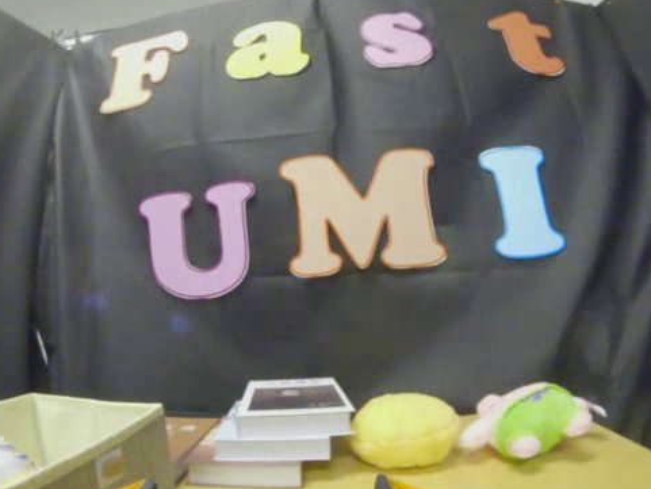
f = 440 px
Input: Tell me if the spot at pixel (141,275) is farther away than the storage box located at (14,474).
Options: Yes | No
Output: Yes
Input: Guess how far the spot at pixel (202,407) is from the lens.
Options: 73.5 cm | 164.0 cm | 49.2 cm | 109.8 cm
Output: 109.8 cm
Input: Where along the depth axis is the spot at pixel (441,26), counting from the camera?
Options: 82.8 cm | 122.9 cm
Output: 122.9 cm
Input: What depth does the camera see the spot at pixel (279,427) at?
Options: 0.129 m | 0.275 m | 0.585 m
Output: 0.585 m
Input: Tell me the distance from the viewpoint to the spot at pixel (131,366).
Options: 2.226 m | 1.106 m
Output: 1.106 m
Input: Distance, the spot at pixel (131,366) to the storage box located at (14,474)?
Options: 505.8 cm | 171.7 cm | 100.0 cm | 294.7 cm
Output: 100.0 cm
